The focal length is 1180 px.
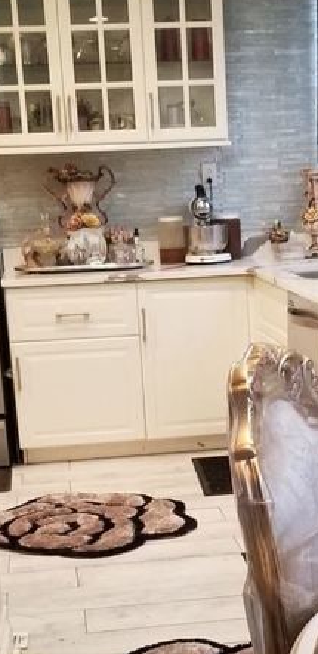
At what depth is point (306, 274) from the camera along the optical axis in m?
5.02

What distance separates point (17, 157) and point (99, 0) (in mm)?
812

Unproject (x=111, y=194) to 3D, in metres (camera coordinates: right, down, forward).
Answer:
(-0.22, -0.62, 5.83)

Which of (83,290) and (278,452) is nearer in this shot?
(278,452)

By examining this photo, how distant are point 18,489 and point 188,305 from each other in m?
1.10

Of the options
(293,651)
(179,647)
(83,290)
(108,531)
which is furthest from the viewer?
(83,290)

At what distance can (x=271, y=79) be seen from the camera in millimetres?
5832

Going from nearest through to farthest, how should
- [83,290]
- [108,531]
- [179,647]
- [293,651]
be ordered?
[293,651] < [179,647] < [108,531] < [83,290]

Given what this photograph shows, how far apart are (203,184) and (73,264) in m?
0.79

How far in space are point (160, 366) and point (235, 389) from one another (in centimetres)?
365

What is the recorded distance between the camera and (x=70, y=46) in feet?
17.7

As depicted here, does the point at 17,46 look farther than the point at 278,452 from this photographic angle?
Yes

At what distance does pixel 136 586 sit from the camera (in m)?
3.69

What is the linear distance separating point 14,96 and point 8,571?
235cm

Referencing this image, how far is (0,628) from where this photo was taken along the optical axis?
3.02 meters

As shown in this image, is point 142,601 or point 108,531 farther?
point 108,531

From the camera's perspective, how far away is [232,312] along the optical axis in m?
5.30

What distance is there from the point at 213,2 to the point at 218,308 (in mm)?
1337

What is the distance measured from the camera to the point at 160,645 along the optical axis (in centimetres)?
318

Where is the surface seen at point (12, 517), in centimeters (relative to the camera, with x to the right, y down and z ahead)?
(-56, 73, 452)

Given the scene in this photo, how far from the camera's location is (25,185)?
576 cm

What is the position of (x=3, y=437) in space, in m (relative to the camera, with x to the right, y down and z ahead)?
(-0.68, 0.48, 5.19)

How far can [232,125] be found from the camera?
19.1 ft
